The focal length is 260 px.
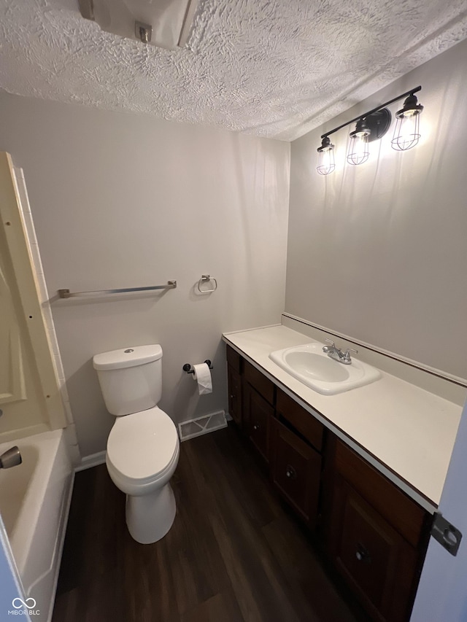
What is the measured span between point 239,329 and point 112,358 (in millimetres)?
970

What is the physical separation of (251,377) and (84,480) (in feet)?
4.40

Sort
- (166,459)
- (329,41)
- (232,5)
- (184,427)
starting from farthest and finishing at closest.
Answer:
1. (184,427)
2. (166,459)
3. (329,41)
4. (232,5)

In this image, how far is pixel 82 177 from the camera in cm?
147

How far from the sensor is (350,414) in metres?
1.11

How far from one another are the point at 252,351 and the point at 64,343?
3.91 ft

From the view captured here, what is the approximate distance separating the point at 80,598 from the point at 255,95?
255 cm

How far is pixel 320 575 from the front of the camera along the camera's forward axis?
48.5 inches

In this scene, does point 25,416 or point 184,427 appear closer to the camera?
point 25,416

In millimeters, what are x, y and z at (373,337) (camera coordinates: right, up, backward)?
(813, -153, -1502)

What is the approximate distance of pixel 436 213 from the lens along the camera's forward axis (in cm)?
116

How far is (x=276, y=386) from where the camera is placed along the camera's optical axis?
1.45m

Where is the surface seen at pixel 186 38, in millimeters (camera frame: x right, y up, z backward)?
(-176, 1020, -965)

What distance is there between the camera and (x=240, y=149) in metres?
1.80

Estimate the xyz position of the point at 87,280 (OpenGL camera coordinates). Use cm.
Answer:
(-90, 19, -159)

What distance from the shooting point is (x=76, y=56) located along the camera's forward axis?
106 centimetres

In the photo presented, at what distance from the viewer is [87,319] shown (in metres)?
1.64

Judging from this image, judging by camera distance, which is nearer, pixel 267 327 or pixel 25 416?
pixel 25 416

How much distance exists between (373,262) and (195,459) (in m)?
1.79

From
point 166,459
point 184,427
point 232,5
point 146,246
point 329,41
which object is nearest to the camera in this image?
point 232,5

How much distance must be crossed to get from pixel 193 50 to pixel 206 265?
3.65ft

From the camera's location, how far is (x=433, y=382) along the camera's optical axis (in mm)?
1231

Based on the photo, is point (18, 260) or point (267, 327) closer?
point (18, 260)
